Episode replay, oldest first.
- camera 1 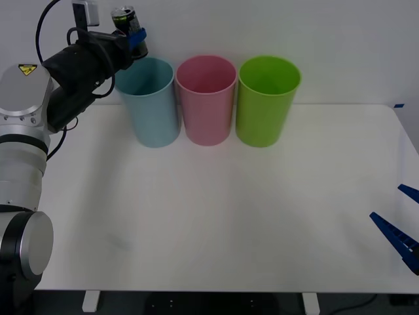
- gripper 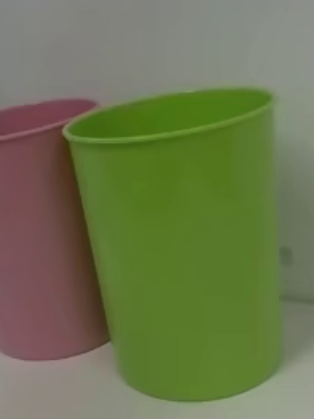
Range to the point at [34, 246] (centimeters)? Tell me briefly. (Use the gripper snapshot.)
Close to 52.8 cm.
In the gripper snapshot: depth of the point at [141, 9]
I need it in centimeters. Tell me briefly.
About 57.8 cm from the camera.
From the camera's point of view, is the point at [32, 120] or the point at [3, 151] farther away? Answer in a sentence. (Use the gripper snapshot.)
It would be the point at [32, 120].
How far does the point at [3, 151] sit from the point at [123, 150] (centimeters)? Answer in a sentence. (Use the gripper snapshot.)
The distance is about 12.0 cm.
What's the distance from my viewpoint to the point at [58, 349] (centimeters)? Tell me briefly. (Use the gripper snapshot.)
57.6 cm, roughly.
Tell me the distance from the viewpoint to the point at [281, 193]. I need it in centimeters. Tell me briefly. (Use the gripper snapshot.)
Maybe 59.3 cm.
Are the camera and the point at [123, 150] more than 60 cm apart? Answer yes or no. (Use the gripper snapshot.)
No.
